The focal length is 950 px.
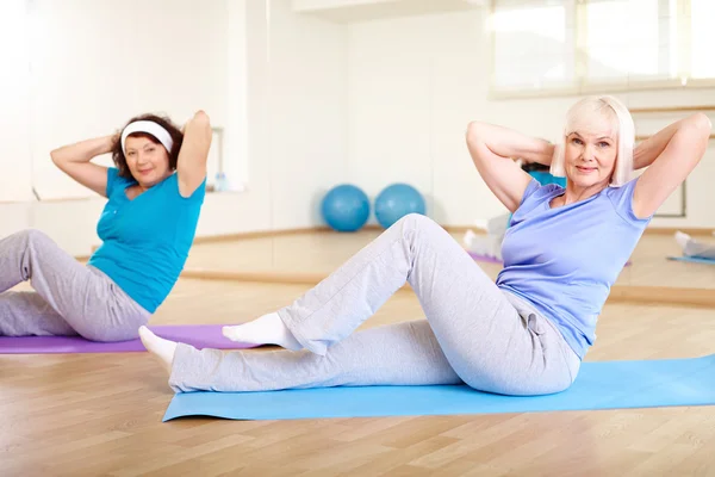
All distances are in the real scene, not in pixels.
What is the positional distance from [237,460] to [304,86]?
4001mm

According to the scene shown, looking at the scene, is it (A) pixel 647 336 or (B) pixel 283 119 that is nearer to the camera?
(A) pixel 647 336

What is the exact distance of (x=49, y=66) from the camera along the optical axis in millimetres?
6750

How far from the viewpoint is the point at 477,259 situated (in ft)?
19.3

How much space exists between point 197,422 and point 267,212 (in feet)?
12.2

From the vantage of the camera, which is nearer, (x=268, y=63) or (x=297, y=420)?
(x=297, y=420)

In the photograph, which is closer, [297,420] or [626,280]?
[297,420]

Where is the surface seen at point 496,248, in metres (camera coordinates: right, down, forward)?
(0.82, 0.06, 5.64)

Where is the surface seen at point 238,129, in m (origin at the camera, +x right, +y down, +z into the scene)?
(-0.78, -0.72, 6.27)

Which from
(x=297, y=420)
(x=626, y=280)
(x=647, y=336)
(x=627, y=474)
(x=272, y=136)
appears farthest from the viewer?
(x=272, y=136)

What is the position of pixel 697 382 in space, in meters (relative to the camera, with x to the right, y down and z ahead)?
(1.00, 0.42, 2.79)

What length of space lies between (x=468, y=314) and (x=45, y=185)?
5125 millimetres

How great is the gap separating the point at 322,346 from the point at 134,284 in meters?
1.40

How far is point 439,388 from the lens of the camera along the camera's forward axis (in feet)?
8.81

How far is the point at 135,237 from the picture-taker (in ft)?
11.6

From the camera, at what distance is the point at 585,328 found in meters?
2.54

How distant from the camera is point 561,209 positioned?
2551 millimetres

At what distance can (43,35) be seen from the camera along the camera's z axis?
6.72 metres

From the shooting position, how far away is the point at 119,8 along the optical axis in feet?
22.7

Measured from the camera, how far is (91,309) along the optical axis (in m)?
3.43

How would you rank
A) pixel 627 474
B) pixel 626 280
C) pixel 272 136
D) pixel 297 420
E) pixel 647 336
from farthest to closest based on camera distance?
pixel 272 136
pixel 626 280
pixel 647 336
pixel 297 420
pixel 627 474

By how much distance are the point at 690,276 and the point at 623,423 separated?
2.78 m

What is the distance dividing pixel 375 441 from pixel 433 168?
339 cm
